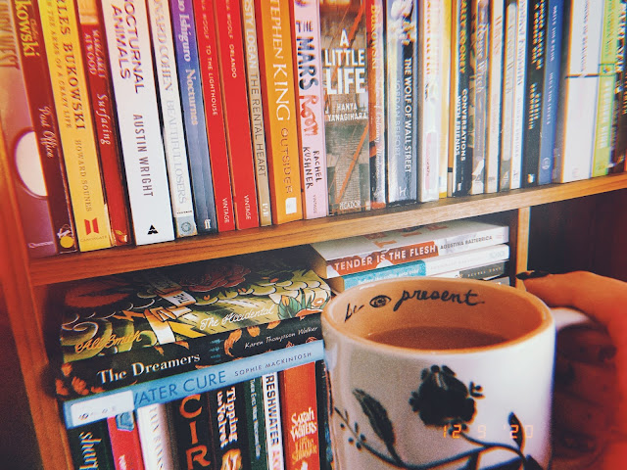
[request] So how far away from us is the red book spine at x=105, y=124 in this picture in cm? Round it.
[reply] 42
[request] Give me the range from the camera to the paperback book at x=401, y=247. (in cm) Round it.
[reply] 54
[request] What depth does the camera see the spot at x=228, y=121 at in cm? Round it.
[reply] 45
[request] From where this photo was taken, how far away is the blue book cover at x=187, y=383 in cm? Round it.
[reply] 45
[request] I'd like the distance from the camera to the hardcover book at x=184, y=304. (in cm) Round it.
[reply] 46
